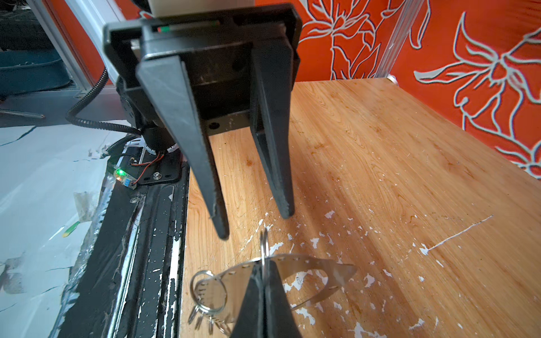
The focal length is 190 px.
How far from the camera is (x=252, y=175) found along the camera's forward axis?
366mm

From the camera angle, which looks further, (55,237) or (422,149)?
(422,149)

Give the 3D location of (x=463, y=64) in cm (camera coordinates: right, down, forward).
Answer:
(55.5, -26.1, 52.7)

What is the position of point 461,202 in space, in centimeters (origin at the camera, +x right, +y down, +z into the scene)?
(36.2, 6.5, 34.8)

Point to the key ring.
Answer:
(224, 293)

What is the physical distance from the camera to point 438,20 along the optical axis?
0.57 m

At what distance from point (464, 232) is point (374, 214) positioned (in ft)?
0.46

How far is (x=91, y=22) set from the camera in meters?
0.26

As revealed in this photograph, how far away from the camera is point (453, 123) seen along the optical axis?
0.54m

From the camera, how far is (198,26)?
9.6 centimetres

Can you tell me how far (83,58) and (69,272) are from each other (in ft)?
1.83

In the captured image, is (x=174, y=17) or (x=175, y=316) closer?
(x=174, y=17)

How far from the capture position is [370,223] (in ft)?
1.01

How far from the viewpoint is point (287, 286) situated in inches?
9.52

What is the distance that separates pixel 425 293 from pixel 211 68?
13.50 inches

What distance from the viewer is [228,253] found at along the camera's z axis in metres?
0.26

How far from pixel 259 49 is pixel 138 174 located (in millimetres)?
345

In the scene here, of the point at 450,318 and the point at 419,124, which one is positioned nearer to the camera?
the point at 450,318
